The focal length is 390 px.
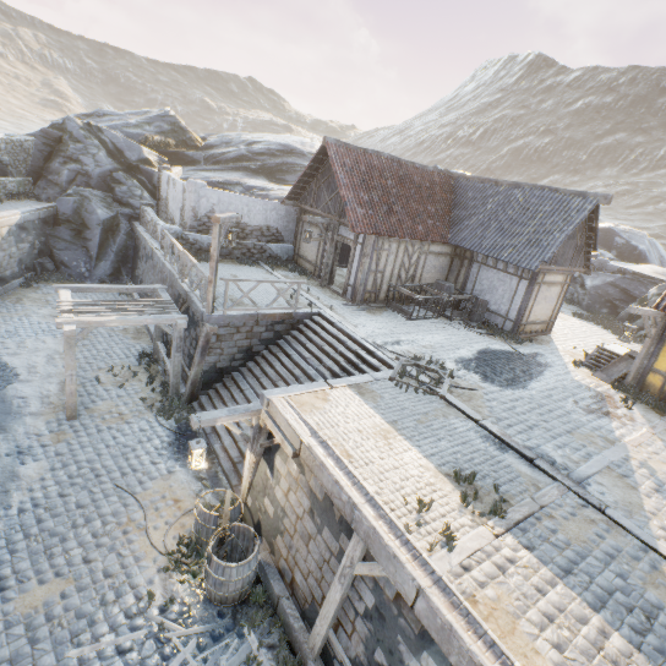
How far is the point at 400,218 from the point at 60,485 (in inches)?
550

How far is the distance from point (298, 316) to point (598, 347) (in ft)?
37.6

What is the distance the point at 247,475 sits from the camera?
30.7ft

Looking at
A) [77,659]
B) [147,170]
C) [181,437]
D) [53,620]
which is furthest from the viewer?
[147,170]

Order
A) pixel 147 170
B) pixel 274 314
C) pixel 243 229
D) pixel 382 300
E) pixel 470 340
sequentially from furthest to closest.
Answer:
pixel 147 170
pixel 243 229
pixel 382 300
pixel 470 340
pixel 274 314

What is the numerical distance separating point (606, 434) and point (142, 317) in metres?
13.1

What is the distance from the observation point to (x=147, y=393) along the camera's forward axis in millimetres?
13549

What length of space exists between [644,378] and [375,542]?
38.6 ft

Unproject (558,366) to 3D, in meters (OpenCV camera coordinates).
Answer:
(8.20, 1.20, 13.85)

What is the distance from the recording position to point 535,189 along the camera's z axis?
16.1 m

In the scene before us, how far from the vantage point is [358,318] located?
14483 millimetres

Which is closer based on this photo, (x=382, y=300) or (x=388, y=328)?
(x=388, y=328)

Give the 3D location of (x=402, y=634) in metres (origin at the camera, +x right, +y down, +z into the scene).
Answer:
(0.99, 4.25, 5.67)

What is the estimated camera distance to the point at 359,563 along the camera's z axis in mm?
6350

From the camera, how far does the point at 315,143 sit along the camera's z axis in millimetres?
34598

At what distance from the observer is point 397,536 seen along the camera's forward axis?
5.88 m

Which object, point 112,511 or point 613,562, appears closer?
point 613,562

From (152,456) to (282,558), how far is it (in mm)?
4978

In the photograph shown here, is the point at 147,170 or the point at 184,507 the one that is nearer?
the point at 184,507

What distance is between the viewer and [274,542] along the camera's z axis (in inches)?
331

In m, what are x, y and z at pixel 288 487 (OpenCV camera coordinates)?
(-0.90, 3.16, 8.22)

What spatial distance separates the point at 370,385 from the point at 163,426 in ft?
21.5

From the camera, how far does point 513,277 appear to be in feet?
51.6
